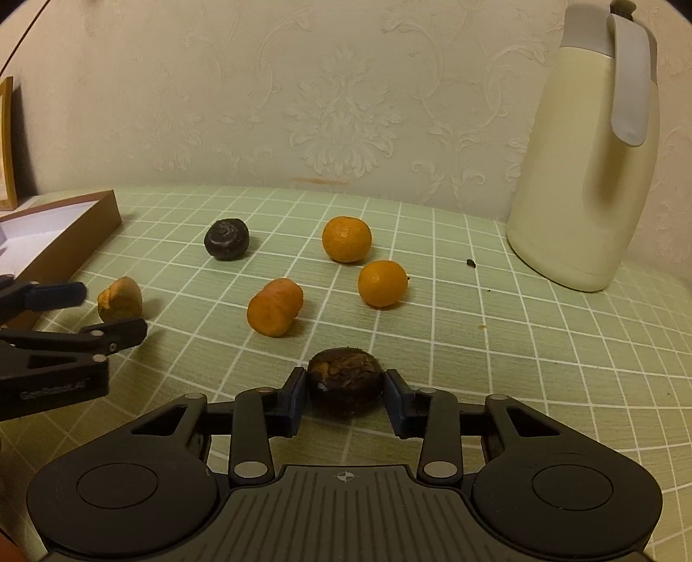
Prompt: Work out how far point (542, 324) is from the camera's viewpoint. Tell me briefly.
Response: 220mm.

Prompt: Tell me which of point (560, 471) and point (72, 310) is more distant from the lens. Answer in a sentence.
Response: Point (72, 310) sits farther back.

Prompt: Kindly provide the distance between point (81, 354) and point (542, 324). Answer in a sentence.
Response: The distance is about 302mm.

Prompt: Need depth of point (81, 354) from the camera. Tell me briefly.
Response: 117mm from the camera.

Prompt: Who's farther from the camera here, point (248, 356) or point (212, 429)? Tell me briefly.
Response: Point (248, 356).

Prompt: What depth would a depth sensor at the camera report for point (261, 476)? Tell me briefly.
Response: About 56mm.

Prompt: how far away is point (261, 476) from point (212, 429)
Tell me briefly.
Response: Best guess: 39mm.

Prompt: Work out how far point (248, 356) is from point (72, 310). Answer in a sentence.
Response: It's about 184mm.

